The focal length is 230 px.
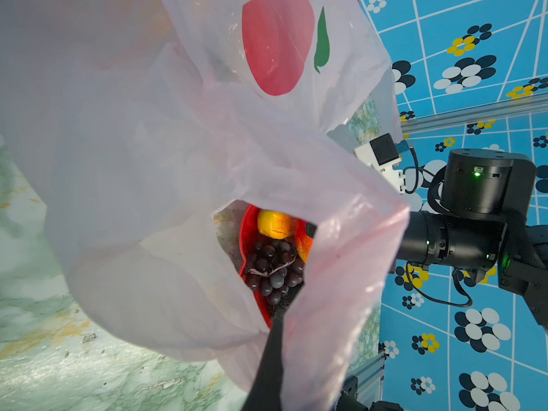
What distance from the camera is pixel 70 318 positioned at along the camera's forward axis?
0.210 metres

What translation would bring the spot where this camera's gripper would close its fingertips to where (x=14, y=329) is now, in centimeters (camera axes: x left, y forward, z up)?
(20.1, 9.0, -4.2)

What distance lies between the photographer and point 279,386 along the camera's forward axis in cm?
6.4

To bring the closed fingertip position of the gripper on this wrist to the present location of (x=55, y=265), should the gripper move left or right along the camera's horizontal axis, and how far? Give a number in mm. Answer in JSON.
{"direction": "left", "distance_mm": 185}

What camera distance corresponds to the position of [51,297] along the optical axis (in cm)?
20.0

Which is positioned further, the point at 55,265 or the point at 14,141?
the point at 55,265

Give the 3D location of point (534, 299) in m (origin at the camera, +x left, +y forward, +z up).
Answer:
(-0.233, 0.201, -0.079)

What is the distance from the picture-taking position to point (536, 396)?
1.757ft

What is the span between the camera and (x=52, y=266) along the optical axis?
0.200m

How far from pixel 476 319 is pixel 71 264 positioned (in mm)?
886

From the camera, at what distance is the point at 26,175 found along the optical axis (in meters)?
0.183

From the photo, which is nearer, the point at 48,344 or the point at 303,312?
the point at 303,312

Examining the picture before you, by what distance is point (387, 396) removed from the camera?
744 mm

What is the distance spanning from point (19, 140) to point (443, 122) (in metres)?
0.981

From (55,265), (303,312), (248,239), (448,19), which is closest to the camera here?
(303,312)

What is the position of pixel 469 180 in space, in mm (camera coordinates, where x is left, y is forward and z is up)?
(-195, 221, 23)

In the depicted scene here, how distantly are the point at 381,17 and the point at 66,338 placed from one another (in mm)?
704

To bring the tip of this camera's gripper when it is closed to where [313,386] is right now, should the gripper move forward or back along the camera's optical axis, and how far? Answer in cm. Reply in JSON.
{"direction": "back", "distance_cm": 3.5}

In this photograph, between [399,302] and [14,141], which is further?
[399,302]

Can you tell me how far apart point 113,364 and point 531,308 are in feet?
1.294

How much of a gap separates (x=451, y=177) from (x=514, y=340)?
646mm

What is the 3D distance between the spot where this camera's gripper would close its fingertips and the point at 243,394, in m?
0.333

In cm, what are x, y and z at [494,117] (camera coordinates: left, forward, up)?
(-67.6, 66.5, 25.2)

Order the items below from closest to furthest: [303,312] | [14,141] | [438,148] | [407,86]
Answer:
[303,312], [14,141], [407,86], [438,148]

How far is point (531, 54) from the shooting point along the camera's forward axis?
1.622 ft

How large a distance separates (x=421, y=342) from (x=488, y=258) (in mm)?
629

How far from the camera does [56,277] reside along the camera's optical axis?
202mm
